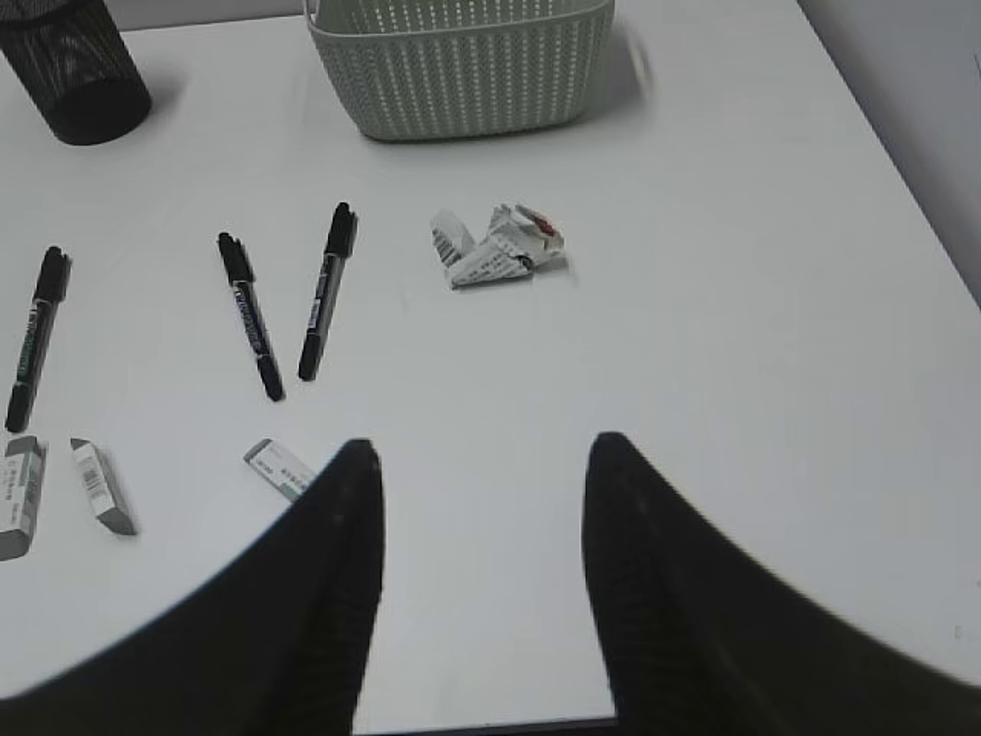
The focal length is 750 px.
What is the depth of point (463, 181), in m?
0.504
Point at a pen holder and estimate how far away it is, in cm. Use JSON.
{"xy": [77, 69], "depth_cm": 54.0}
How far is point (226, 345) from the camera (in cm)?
43.3
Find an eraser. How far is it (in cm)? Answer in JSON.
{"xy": [279, 468], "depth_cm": 36.8}
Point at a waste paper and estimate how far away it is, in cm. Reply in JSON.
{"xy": [498, 247], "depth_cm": 44.0}
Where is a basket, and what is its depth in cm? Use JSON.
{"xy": [462, 69], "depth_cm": 47.7}
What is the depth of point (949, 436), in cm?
36.1
